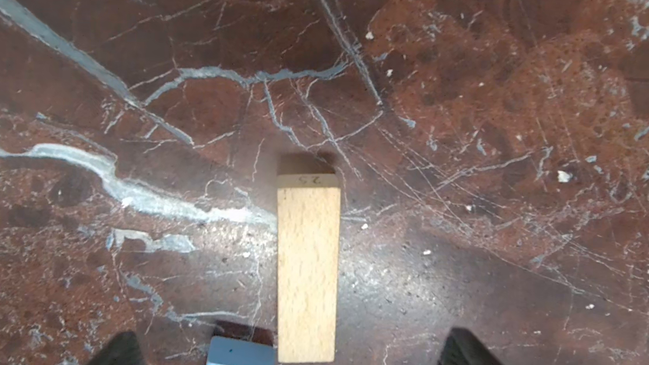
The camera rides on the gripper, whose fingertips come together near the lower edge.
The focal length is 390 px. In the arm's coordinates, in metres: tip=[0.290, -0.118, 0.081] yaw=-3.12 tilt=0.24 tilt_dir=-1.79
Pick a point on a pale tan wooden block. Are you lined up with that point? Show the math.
Pale tan wooden block: at (308, 192)
Spot straight below the gripper: (284, 230)
Error right in the picture ≈ 0.009 m
Error up in the picture ≈ 0.015 m
Picture right, in the arm's axes = (cos(yaw), sin(yaw)) = (cos(-3.12), sin(-3.12)) = (-1.000, -0.022)
Picture up, in the arm's axes = (-sin(yaw), cos(yaw)) = (0.022, -1.000)
Move = error right × picture right + error up × picture up = 0.009 × (-1.000, -0.022) + 0.015 × (0.022, -1.000) = (-0.009, -0.015) m
New position = tip + move = (0.290, -0.118) + (-0.009, -0.015) = (0.281, -0.133) m
Distance to move = √((-0.009)² + (-0.015)²) = 0.017 m
Lined up (within 0.02 m)? 0.017 < 0.02, so yes
